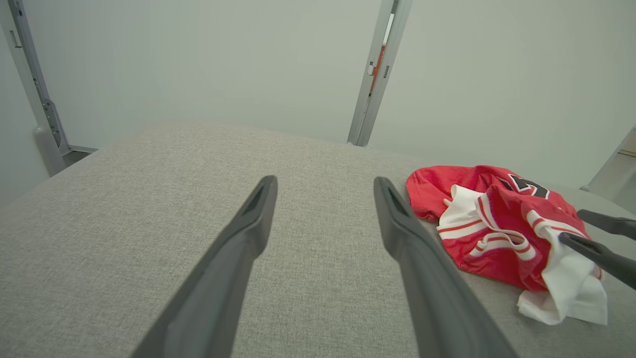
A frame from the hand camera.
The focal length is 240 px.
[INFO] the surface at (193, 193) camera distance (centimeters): 28.1
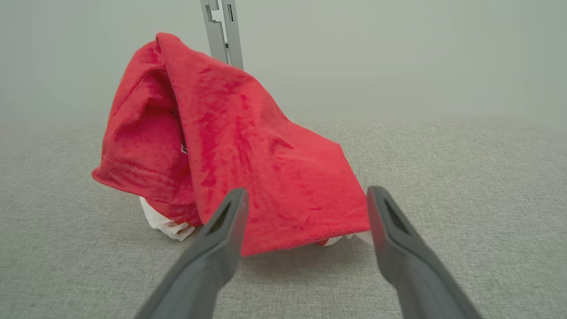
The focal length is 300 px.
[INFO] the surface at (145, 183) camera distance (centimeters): 20.3
